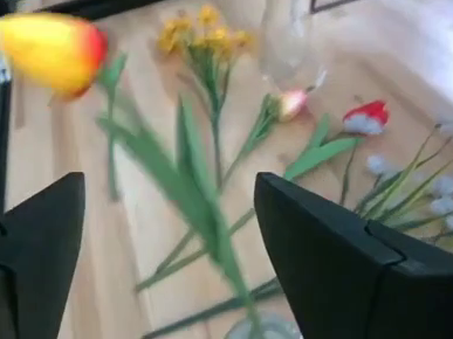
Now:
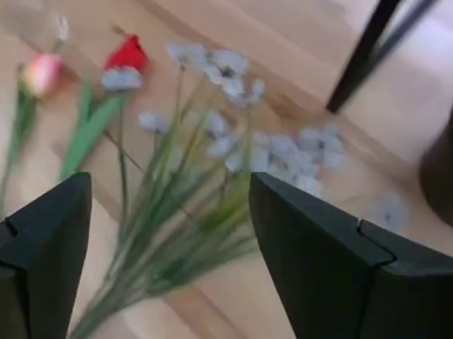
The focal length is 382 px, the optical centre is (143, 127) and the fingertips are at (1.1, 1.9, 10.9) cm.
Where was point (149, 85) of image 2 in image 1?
[381, 141]
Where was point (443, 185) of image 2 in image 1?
out of view
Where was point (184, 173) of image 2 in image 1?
[398, 214]
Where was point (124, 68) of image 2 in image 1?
[370, 117]
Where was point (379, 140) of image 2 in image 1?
out of view
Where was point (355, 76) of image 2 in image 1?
out of view
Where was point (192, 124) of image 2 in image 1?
[418, 181]
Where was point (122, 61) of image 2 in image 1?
[369, 113]
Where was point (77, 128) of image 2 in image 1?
[306, 150]
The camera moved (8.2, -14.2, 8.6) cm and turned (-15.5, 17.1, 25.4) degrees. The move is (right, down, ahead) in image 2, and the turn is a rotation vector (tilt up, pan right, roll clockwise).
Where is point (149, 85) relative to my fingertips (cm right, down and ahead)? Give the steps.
In image 1: (381, 141)
Lens distortion: small
Corrected for the turn = (381, 141) rotated by (15.5, -17.1, -25.4) degrees = (218, -31)
Shift in y = -31 - 85 = -116 px
Pixels from centre = -31 - 127 = -158 px
Depth = (focal length * move down - pixels from centre * move ahead) / shift = (382 * (-14.2) - (-158) * 8.6) / (-116) = (-5424.4 - (-1358.8)) / (-116) = -4065.6 / (-116) = 35.0 cm
Right of the camera = (x - centre x) * depth / focal length = (149 - 143) * 35.0 / 382 = 0.5 cm
Down from the camera = (y - centre y) * depth / focal length = (85 - 127) * 35.0 / 382 = -3.8 cm
From the fingertips = (right, down, depth) - fingertips = (0.5, -3.8, 35.0) - (1.1, 1.9, 10.9) = (-0.6, -5.7, 24.1) cm
Would the fingertips close on that exact spot? no
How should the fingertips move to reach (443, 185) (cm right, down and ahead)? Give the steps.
In image 1: out of view, so can't triangulate
Depth by eye ~ 24.2 cm
Right of the camera ~ 19.3 cm
Down from the camera ~ 3.7 cm
From the fingertips = (right, down, depth) - fingertips = (19.3, 3.7, 24.2) - (1.1, 1.9, 10.9) = (18.2, 1.8, 13.3) cm
Would the fingertips close on that exact spot? no
